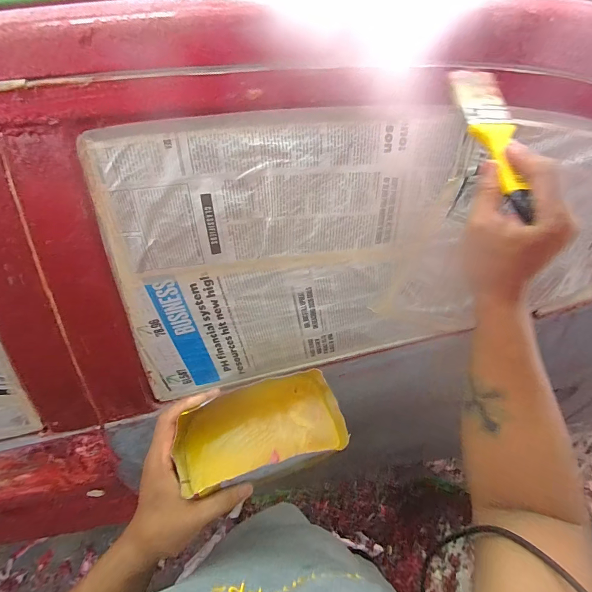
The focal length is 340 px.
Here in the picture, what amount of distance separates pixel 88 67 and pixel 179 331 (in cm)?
29.6

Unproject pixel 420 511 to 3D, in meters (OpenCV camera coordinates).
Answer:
(0.469, 0.813, 1.287)

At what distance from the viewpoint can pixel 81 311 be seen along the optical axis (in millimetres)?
411

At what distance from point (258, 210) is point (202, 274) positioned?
10.6 cm

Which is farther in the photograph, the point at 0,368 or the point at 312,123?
the point at 0,368

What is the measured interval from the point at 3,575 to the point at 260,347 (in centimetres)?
159.5

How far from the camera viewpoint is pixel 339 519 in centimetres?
131.8

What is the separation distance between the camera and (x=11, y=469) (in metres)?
0.557

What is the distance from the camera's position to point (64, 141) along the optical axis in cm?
32.7

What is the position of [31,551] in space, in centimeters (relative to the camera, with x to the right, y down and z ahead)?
(-100.4, 97.0, 129.5)

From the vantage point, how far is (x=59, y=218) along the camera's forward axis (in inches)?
14.06

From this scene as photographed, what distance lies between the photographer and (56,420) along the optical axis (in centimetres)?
51.6

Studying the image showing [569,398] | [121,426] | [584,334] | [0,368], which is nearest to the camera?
[0,368]

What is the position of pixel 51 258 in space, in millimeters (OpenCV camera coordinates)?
(-268, -41, 374)

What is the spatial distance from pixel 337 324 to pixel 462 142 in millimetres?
276

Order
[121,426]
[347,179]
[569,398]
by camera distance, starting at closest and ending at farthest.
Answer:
[347,179] → [121,426] → [569,398]

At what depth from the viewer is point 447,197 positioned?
1.372 ft

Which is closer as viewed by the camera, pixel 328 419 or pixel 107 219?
pixel 107 219

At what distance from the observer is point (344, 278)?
1.494 feet

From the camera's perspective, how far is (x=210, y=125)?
0.345 meters

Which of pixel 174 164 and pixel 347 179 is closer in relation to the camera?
pixel 174 164

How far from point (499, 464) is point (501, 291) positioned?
0.173 m

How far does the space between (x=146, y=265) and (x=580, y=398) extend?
840 mm
